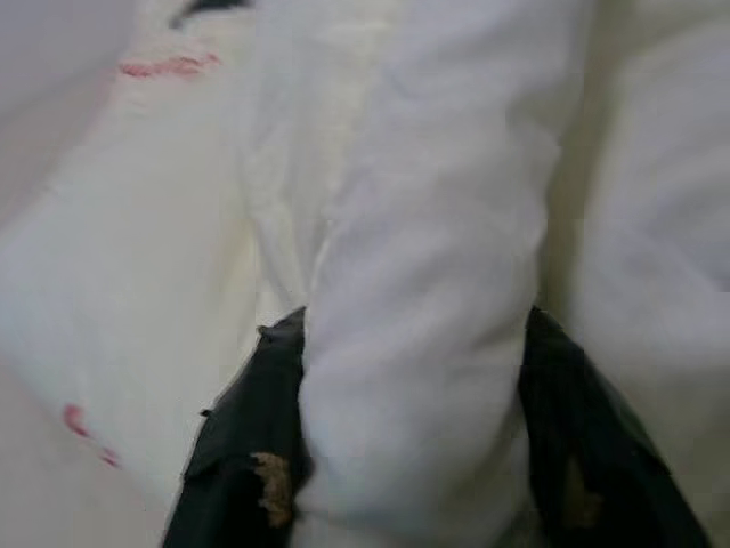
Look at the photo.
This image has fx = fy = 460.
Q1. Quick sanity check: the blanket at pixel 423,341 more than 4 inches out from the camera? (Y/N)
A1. N

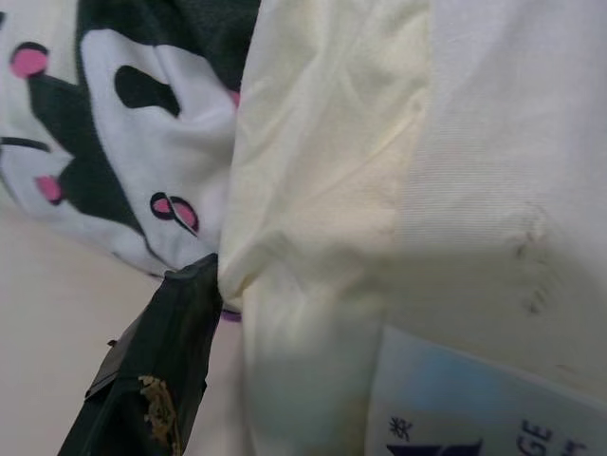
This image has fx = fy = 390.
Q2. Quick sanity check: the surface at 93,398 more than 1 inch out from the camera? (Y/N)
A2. Y

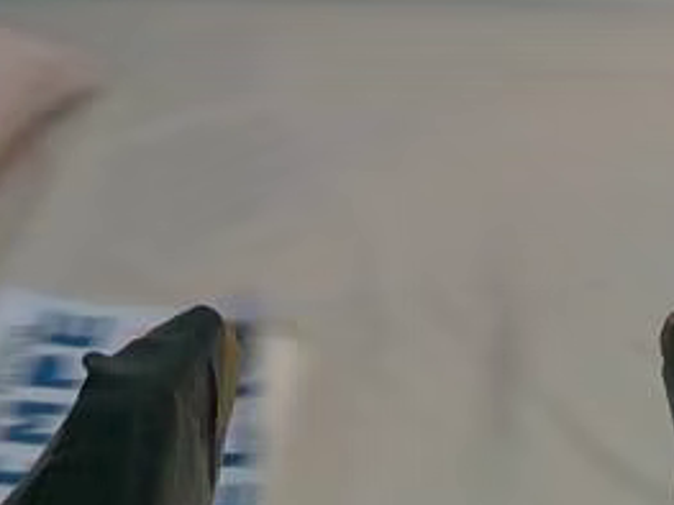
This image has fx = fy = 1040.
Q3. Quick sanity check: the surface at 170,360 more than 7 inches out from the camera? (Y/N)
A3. N

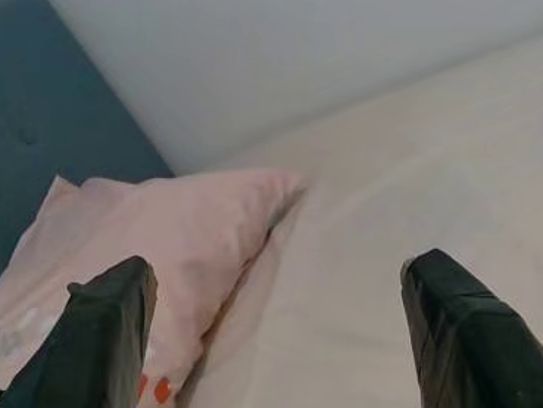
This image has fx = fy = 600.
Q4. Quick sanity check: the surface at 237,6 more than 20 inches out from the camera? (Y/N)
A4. Y

